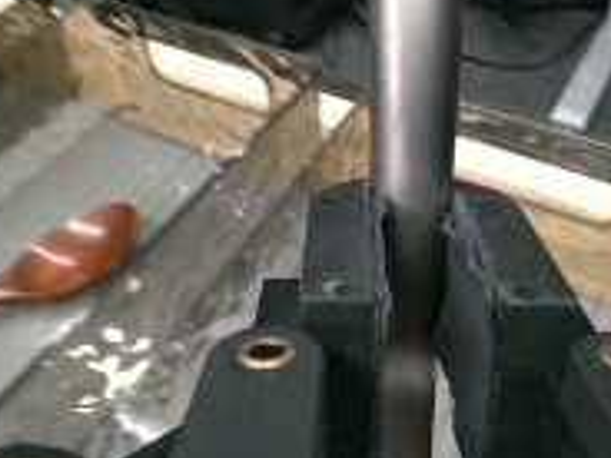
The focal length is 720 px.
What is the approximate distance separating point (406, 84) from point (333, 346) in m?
0.035

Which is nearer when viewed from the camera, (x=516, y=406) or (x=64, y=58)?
(x=516, y=406)

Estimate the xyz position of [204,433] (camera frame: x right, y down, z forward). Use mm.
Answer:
(-8, 16, 60)

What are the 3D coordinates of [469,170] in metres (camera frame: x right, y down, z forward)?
(0.077, -0.027, 0.334)

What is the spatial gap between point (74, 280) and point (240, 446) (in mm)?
300

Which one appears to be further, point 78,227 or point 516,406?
point 78,227

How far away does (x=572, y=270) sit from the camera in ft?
1.092

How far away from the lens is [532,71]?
59.41 inches

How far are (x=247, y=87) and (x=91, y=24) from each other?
0.102 meters

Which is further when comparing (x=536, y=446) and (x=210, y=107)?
(x=210, y=107)

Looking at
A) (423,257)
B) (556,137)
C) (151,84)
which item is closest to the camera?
(423,257)

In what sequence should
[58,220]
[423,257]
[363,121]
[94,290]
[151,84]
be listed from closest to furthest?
[423,257]
[363,121]
[94,290]
[58,220]
[151,84]

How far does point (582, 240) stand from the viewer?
32.3cm

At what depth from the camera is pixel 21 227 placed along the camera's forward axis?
1.268ft

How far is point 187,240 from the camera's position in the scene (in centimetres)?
28.7

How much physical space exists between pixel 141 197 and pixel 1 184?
0.077m

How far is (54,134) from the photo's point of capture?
0.421m

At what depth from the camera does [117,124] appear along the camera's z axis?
1.432 ft

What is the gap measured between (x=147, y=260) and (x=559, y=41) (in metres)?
1.508

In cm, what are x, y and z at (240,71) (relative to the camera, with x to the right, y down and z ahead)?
(-3.3, -8.2, 37.0)

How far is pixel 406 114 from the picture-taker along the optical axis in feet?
0.298

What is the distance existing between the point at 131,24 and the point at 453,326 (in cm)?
34.9

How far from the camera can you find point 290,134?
0.325m
